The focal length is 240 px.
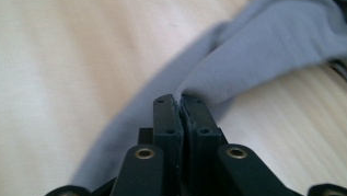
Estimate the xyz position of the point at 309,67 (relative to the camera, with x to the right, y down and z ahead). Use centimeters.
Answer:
(11.2, -2.5, 20.4)

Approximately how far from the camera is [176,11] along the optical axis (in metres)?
0.20

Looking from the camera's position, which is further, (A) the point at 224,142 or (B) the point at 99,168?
(B) the point at 99,168

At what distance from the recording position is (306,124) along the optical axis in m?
0.18

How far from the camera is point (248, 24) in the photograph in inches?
7.34

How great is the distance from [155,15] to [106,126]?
0.10 m

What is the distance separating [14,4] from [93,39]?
0.07m

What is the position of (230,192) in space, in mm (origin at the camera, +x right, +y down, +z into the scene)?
(14, 24, 62)

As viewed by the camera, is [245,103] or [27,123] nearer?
[27,123]

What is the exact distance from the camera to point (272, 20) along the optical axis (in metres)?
0.19

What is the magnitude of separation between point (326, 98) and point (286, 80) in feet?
0.12

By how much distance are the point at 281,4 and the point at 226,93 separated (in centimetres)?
9.1

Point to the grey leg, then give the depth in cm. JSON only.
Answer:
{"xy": [264, 52], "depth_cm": 18.0}

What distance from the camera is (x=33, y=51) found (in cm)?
16.1

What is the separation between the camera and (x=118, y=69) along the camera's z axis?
170 millimetres

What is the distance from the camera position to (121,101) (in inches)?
6.37

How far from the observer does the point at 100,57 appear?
17.0 cm

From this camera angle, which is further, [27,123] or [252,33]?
[252,33]
